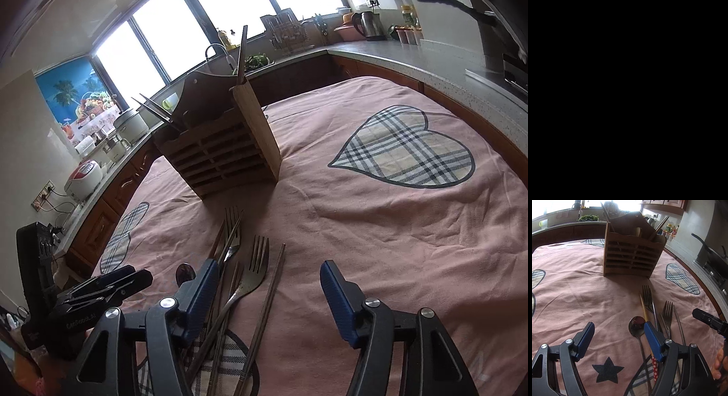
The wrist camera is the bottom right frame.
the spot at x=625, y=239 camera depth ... 0.171 m.
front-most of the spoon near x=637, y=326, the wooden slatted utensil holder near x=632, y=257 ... The spoon.
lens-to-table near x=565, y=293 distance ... 0.160 m.
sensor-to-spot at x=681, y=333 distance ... 0.176 m.
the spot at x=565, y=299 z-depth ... 0.151 m.
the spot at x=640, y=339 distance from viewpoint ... 0.148 m.
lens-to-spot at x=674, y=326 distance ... 0.186 m.
